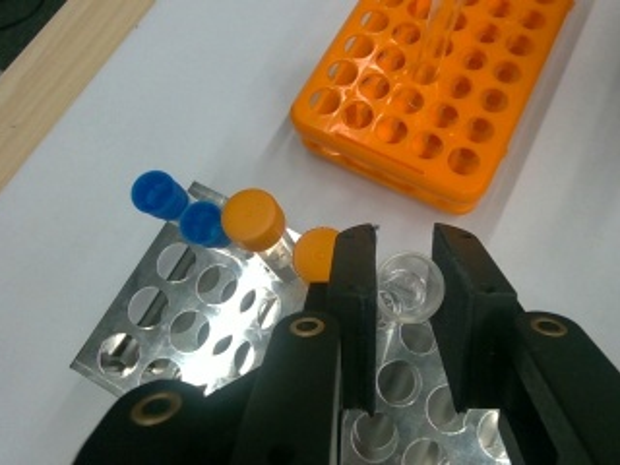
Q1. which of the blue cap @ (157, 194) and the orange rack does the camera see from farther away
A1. orange rack

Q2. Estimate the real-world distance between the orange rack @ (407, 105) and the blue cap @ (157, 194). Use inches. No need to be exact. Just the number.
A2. 6

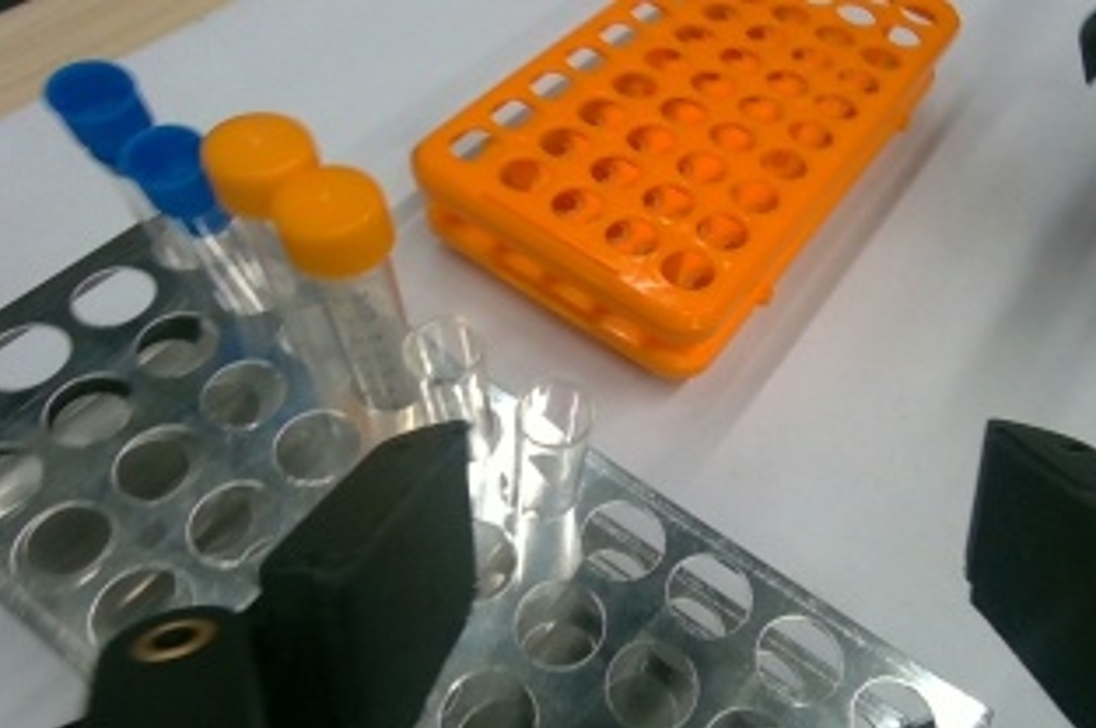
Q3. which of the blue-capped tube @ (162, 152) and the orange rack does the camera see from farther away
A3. orange rack

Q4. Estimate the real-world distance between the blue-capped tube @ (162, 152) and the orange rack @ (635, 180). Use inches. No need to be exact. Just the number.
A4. 6

